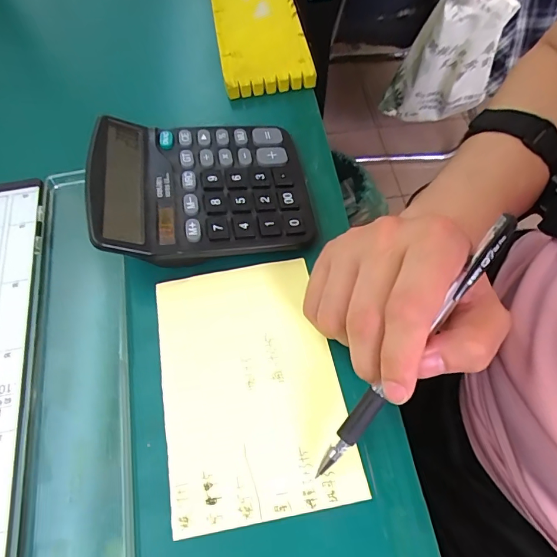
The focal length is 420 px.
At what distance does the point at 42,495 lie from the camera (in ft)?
0.695

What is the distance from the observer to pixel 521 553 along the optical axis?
0.331 metres

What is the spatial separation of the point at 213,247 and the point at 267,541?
6.60 inches

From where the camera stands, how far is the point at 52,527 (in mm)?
206

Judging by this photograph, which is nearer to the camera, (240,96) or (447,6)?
(240,96)

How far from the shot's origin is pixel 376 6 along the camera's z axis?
0.949 m

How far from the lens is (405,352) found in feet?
0.628

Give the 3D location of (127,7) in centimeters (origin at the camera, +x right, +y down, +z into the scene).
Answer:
(-23.5, -41.8, 64.9)

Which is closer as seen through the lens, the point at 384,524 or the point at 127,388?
the point at 384,524

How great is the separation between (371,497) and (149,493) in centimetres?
11.5

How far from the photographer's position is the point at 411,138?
4.687 feet

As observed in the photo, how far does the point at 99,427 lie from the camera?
23.1cm

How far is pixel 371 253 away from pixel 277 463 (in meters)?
0.122

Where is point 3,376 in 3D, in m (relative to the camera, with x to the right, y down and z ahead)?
(-0.165, 0.059, 0.244)

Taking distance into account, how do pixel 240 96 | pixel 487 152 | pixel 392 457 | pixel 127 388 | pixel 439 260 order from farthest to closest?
pixel 240 96 → pixel 487 152 → pixel 127 388 → pixel 392 457 → pixel 439 260

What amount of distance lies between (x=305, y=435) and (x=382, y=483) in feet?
0.150

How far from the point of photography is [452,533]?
34.1 centimetres

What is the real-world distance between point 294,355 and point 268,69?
259mm

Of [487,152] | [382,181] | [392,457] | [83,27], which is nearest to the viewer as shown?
[392,457]

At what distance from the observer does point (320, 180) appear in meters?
0.327

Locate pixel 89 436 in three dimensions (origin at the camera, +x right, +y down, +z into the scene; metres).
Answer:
(-0.105, 0.088, 0.228)

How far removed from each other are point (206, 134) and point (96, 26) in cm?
52.0

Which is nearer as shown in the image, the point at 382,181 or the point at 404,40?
the point at 404,40
